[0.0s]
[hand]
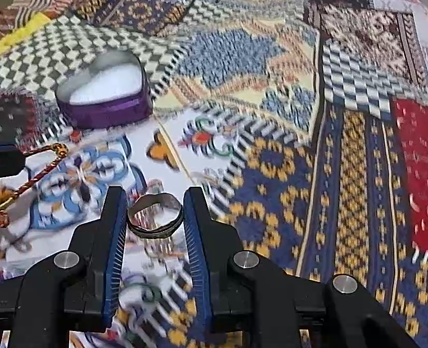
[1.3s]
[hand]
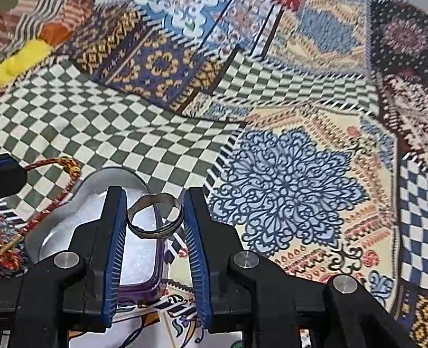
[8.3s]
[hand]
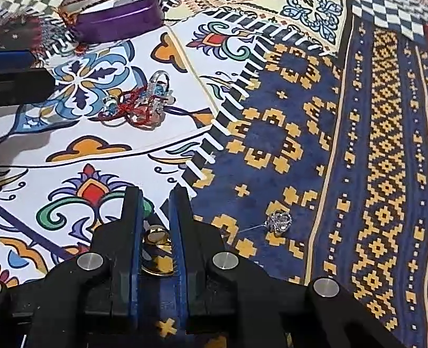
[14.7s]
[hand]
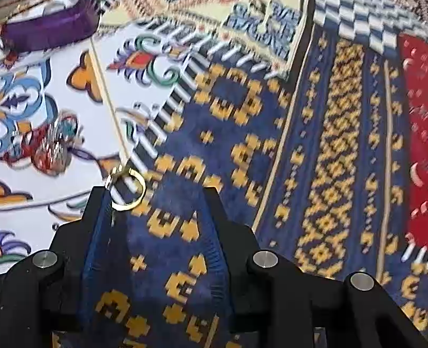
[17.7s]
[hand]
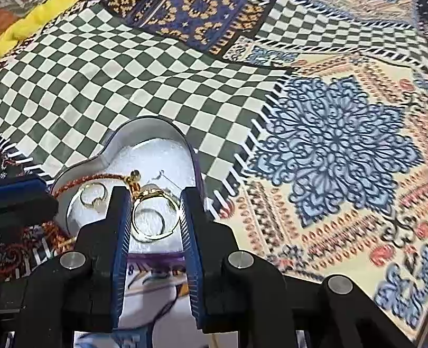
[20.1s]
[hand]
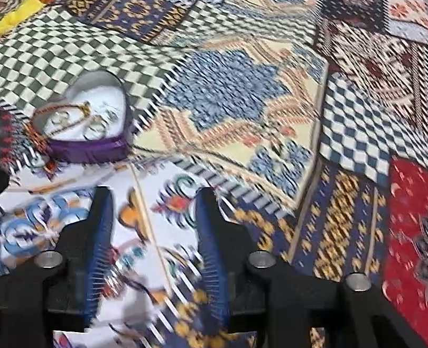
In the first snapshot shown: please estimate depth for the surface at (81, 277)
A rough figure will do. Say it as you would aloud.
Seventy-seven millimetres.
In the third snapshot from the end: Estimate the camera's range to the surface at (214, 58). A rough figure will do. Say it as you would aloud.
One hundred ninety-nine millimetres.
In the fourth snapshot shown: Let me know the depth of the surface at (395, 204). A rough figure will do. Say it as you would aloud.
One hundred seventy-three millimetres.
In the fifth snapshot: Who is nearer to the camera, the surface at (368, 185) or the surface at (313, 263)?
The surface at (313, 263).
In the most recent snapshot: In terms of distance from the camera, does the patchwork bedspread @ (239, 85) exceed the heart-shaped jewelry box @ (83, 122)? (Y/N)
Y.
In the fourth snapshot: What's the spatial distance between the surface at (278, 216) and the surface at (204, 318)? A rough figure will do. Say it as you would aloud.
Sixty-two millimetres.
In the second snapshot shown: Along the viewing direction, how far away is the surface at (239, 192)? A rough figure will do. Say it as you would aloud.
Two hundred sixty-five millimetres.
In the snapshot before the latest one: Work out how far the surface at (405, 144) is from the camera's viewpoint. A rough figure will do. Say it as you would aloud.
Two hundred twenty-one millimetres.
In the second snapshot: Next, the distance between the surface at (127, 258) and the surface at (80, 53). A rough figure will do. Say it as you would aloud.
Two hundred seventy-eight millimetres.
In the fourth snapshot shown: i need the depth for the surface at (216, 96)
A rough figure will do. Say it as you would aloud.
One hundred eighty-three millimetres.
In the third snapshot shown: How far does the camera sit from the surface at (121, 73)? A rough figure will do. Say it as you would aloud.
Two hundred millimetres.
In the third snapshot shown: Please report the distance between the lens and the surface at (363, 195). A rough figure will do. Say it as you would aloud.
One hundred sixty-one millimetres.
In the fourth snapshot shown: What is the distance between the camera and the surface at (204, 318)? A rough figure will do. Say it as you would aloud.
One hundred twenty-nine millimetres.
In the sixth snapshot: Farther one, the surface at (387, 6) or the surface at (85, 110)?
The surface at (387, 6).
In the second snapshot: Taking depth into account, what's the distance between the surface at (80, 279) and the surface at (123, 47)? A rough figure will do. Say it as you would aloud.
Three hundred seventy-six millimetres.
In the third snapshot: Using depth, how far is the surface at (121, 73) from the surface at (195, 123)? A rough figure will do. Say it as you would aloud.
Sixty-seven millimetres.
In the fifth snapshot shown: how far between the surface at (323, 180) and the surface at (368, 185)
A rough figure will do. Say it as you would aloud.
Thirty-four millimetres.
